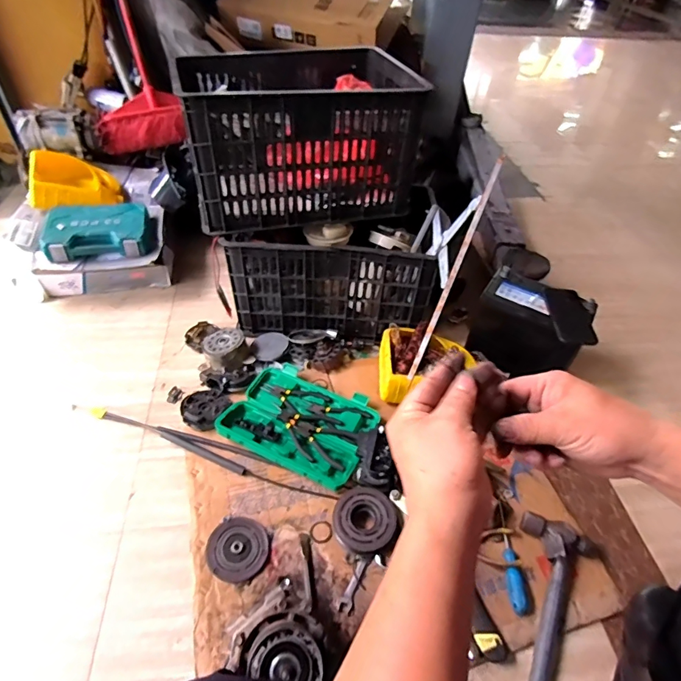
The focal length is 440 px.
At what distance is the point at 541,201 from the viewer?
1811 mm

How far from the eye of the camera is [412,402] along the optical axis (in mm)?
340

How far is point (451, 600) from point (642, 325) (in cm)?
126.8

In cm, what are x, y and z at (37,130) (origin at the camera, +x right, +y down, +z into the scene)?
(-91.5, -63.4, 133.2)

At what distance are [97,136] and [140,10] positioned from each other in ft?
1.590

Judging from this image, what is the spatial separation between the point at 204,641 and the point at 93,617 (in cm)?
18.8

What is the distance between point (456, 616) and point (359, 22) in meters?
1.699

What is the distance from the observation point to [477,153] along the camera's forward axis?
168.2cm

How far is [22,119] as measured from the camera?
4.378 ft

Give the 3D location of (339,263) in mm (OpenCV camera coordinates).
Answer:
(-2, -175, 1001)

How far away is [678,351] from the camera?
1166mm

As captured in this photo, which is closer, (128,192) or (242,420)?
(242,420)

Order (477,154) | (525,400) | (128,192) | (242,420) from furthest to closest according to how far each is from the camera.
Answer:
1. (477,154)
2. (128,192)
3. (242,420)
4. (525,400)

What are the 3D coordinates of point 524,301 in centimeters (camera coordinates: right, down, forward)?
(41.3, -8.7, 99.0)

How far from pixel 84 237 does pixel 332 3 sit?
113.5 cm

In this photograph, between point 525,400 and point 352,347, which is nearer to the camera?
point 525,400

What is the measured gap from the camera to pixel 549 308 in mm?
960

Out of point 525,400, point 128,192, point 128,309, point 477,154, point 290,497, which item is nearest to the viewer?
point 525,400

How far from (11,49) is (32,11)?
171 millimetres

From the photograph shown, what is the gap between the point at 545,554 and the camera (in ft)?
2.539

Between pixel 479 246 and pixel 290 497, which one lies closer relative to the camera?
pixel 290 497

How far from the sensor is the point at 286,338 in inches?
43.81

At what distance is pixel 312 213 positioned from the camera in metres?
1.010
